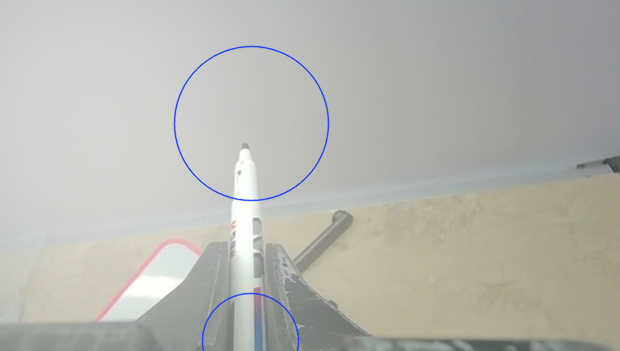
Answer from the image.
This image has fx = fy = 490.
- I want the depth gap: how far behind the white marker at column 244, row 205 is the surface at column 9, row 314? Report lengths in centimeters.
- My estimate is 55.1 cm.
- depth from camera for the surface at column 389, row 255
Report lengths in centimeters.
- Approximately 70.3 cm.
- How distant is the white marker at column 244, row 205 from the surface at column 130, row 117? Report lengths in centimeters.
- About 58.4 cm apart.
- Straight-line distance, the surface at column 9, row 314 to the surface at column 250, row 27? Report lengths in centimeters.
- Straight line: 57.1 cm.
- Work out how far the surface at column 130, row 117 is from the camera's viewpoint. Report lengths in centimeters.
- It's about 68.0 cm away.
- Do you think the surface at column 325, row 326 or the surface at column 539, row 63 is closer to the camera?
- The surface at column 325, row 326 is in front.
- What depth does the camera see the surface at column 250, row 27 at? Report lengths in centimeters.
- It's 58.9 cm away.
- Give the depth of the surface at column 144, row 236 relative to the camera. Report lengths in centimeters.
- Somewhere near 80.6 cm.
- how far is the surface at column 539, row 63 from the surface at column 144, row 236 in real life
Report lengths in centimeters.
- About 64.2 cm.
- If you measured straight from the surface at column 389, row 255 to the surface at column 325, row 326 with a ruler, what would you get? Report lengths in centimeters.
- Around 63.5 cm, point to point.
